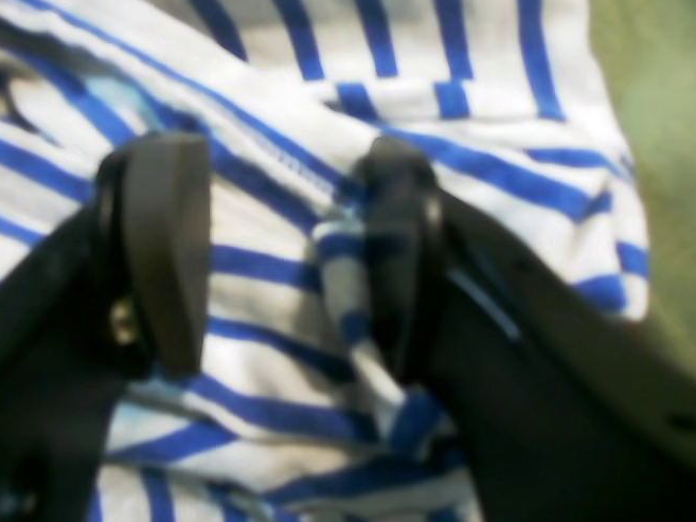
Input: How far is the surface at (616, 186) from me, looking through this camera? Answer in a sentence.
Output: The surface at (616, 186) is at a depth of 11.7 centimetres.
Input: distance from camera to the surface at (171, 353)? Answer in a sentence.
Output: The depth of the surface at (171, 353) is 9.0 centimetres.
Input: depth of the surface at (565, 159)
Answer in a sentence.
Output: The camera is separated from the surface at (565, 159) by 11.6 centimetres.
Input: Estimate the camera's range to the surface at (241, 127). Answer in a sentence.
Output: The camera sees the surface at (241, 127) at a depth of 10.9 centimetres.
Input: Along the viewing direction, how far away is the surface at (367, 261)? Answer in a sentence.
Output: In camera coordinates, the surface at (367, 261) has a depth of 10.6 centimetres.
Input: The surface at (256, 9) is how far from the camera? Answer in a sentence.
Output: Measured from the camera, the surface at (256, 9) is 11.7 centimetres away.
